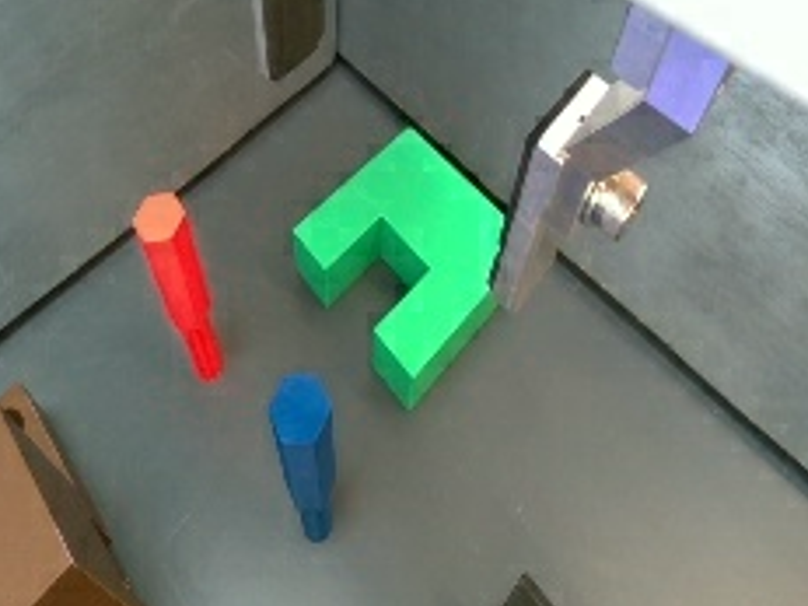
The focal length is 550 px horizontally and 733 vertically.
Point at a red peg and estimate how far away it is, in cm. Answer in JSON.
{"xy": [180, 281], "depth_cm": 24.9}
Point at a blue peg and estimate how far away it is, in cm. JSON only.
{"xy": [306, 460], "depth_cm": 20.0}
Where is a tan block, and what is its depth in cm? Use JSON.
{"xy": [26, 555], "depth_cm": 17.3}
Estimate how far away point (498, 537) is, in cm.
27.4
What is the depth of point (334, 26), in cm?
43.0
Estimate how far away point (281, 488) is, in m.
0.284
